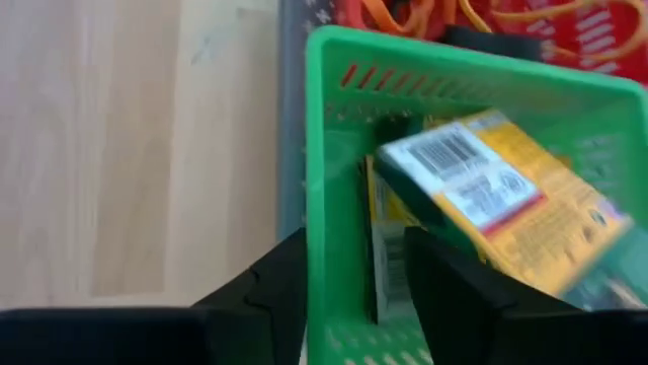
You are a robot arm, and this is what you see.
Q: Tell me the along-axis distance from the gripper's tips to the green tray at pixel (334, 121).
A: 7.6 cm
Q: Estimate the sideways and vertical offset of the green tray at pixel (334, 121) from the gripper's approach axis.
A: 0.6 cm to the left / 2.6 cm up
